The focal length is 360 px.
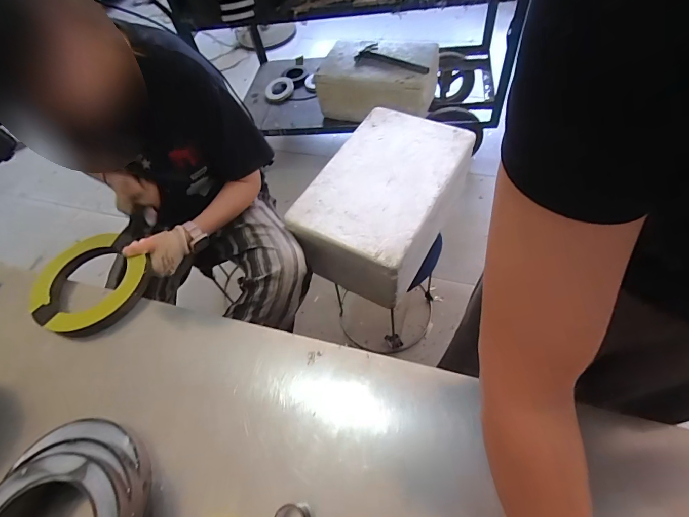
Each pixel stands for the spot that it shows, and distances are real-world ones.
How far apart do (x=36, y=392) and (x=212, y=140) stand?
59.4cm

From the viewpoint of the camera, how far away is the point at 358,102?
1.646 metres

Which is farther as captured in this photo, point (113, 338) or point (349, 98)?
point (349, 98)

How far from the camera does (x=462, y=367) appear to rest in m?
0.809

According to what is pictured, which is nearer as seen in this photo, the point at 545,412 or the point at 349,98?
the point at 545,412

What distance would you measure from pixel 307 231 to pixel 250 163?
276 mm

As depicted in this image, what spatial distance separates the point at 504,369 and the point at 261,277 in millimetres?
566

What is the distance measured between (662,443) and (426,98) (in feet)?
4.516

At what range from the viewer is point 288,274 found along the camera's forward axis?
2.507 ft

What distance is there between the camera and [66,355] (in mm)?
634

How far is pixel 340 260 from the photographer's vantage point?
81.2 centimetres

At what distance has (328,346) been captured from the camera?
591 mm

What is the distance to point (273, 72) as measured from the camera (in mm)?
2090

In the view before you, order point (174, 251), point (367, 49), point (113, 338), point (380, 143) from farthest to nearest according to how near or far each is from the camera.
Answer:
point (367, 49) → point (380, 143) → point (174, 251) → point (113, 338)

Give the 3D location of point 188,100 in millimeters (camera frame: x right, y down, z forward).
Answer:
(-326, -330, 758)

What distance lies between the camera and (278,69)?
2.125m

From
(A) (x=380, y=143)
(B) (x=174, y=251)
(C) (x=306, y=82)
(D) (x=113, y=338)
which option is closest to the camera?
(D) (x=113, y=338)

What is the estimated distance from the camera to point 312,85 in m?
1.892

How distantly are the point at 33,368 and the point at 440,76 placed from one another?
199.2 cm

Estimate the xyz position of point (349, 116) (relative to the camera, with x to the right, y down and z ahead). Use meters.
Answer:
(0.022, -0.660, 1.696)

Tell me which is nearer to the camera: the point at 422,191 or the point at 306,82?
the point at 422,191

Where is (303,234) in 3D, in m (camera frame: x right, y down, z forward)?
(-0.094, -0.054, 0.835)

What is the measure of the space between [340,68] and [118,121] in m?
1.105
